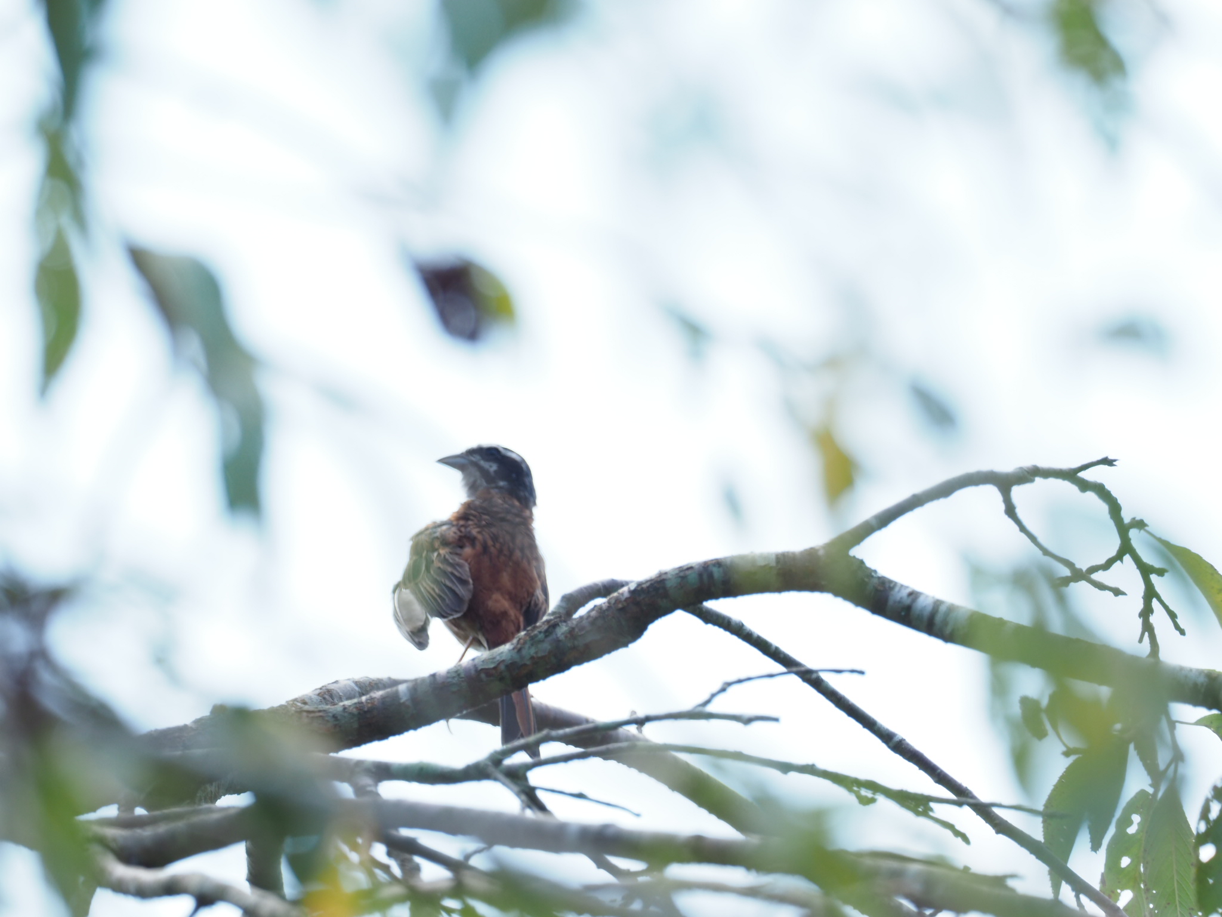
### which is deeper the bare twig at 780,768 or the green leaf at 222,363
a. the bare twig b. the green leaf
a

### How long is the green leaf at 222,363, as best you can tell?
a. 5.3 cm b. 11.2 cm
b

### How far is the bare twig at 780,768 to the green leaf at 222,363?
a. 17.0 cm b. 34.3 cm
b

